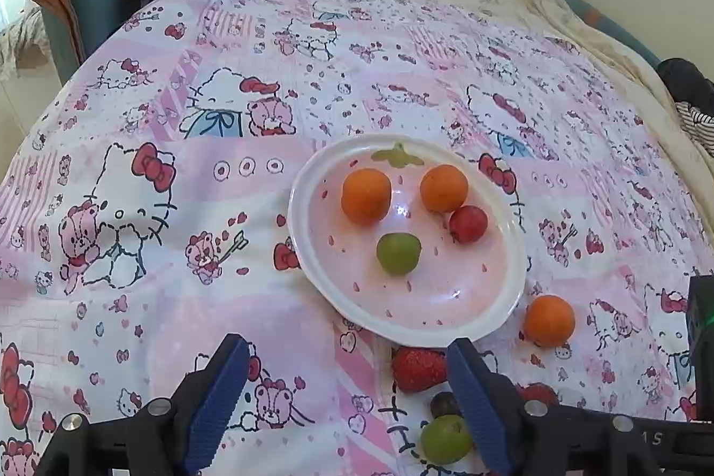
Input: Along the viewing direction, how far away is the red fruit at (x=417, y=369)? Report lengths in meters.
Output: 0.188
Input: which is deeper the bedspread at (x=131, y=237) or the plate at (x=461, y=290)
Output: plate
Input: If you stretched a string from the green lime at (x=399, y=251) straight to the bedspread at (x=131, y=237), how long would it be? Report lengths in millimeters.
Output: 199
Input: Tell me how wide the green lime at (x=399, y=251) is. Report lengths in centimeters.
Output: 3.1
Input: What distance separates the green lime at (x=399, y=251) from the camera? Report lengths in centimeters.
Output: 23.2
